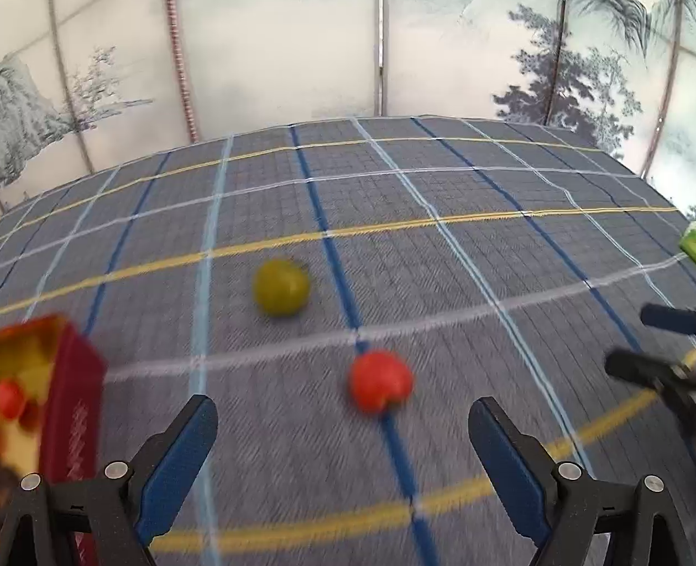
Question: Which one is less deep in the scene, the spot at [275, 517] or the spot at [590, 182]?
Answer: the spot at [275, 517]

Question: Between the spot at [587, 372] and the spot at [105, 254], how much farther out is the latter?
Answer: 10.1 cm

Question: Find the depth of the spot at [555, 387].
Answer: 17.9 cm

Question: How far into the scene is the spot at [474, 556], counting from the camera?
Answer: 11.3 cm

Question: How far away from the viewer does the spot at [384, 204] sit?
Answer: 32.6 cm

